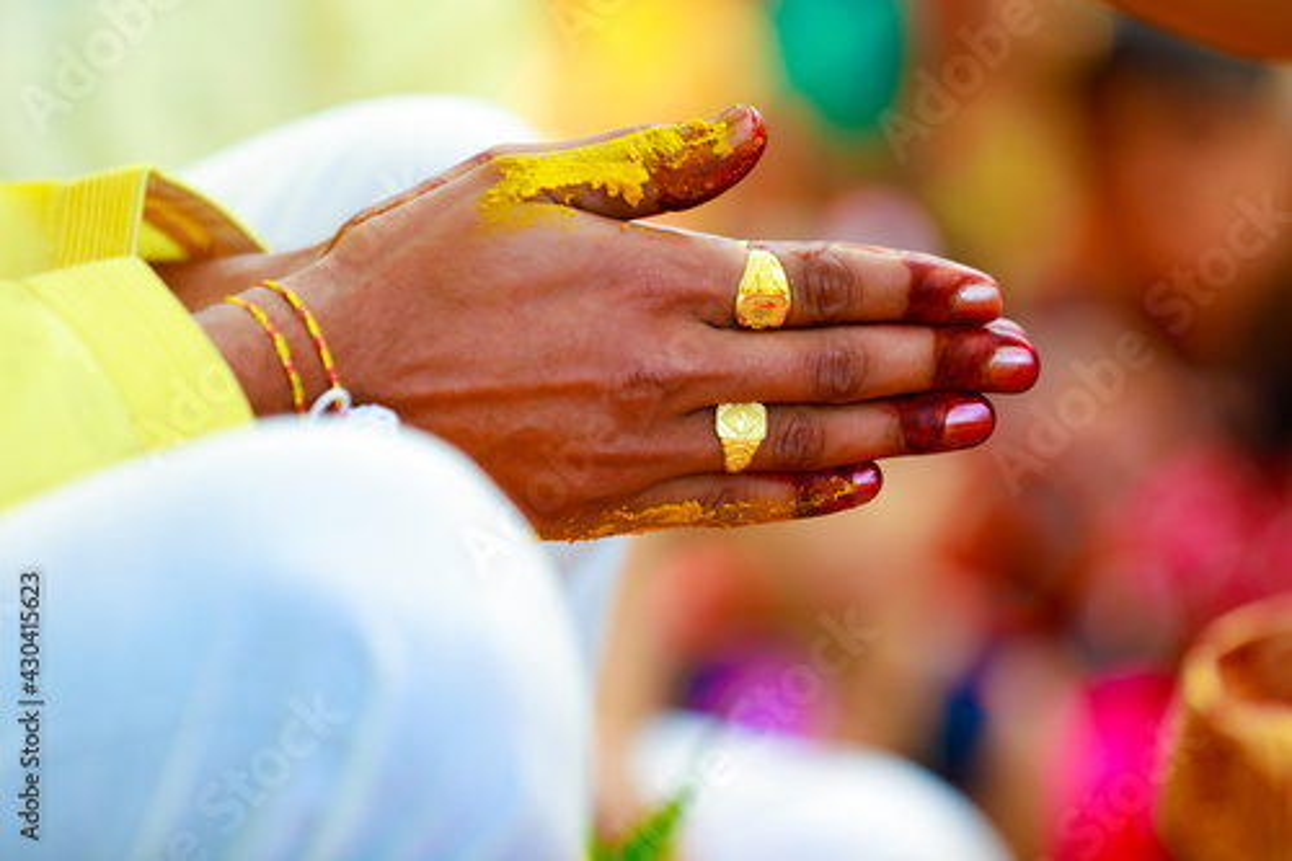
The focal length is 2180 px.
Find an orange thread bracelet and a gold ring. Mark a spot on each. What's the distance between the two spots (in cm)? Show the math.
Orange thread bracelet: pixel (311, 329), depth ≈ 49.2 cm
Gold ring: pixel (763, 293), depth ≈ 51.9 cm
Gap in the image plane ≈ 10.4 cm
Depth gap = 51.9 - 49.2 = 2.7 cm
Straight-line distance = sqrt(gap in the image plane^2 + depth gap^2) = sqrt(10.4^2 + 2.7^2) = 10.7 cm
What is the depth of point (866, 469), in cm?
52.9
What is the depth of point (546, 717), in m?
0.404
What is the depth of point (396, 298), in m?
0.504
